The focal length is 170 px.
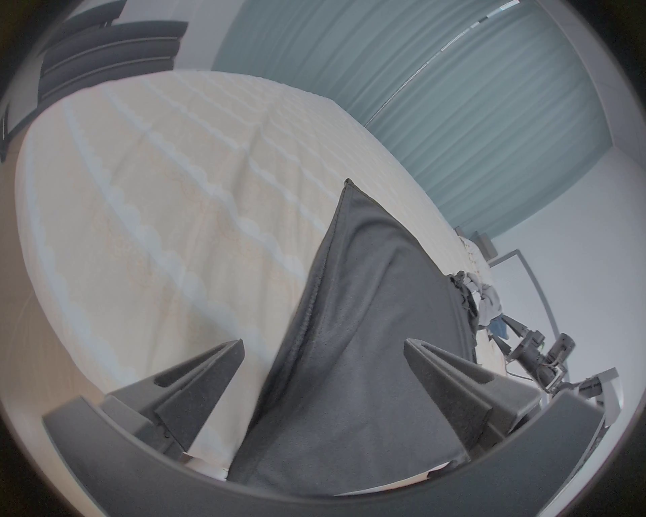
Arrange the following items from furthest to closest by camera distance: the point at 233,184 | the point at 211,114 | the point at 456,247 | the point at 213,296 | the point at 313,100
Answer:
1. the point at 456,247
2. the point at 313,100
3. the point at 211,114
4. the point at 233,184
5. the point at 213,296

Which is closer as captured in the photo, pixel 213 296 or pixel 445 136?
pixel 213 296

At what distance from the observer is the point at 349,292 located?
7.35 inches

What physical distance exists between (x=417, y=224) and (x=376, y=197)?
8.21 inches

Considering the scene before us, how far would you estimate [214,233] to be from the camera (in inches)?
5.08

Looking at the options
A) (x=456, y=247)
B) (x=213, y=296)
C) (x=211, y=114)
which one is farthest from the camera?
(x=456, y=247)

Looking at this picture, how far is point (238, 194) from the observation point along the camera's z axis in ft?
0.533

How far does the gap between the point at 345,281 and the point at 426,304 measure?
0.644 ft

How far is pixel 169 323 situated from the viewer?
0.277 ft

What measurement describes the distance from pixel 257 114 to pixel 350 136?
0.437 metres

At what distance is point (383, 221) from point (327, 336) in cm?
24.7

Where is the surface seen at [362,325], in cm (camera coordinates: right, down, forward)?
(4.3, 7.1, 17.8)

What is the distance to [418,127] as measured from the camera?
42.58 inches

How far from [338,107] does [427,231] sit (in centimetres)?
97.3

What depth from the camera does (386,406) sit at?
0.145 meters

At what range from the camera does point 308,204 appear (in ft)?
0.732

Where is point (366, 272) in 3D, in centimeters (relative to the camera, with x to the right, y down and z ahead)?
(5.6, 1.8, 22.0)

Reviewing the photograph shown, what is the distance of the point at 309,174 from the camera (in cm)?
26.0

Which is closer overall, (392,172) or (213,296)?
(213,296)

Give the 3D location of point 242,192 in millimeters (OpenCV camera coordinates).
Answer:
(-84, -70, 166)

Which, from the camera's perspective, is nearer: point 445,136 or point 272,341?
point 272,341

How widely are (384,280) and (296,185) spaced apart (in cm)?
17.8

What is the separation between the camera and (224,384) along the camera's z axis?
6.8 centimetres
